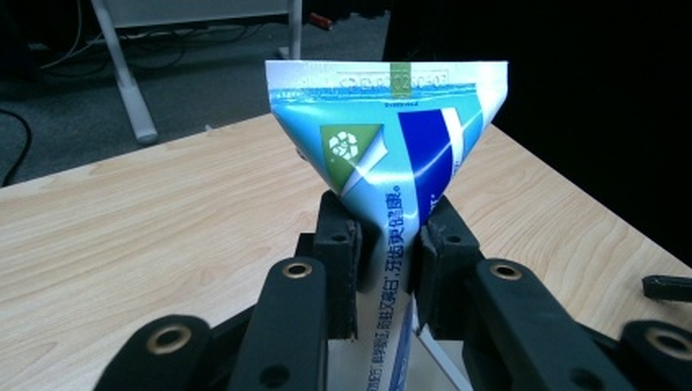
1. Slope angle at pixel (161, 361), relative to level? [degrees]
32°
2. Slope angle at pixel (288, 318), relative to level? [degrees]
28°
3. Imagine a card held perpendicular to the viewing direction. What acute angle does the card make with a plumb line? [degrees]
48°
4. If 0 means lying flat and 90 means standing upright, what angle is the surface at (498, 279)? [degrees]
31°
